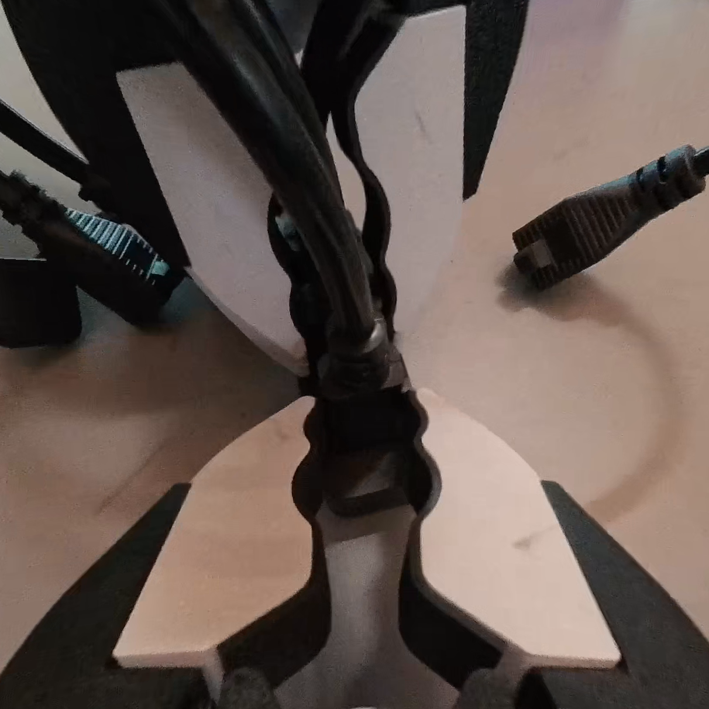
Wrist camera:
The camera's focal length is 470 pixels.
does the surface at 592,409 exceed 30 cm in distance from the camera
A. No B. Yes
A
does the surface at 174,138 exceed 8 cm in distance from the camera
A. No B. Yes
B
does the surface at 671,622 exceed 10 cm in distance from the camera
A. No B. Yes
A
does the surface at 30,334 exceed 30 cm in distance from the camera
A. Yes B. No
B
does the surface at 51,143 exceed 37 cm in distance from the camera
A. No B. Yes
A
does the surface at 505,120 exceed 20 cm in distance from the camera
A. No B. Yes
B
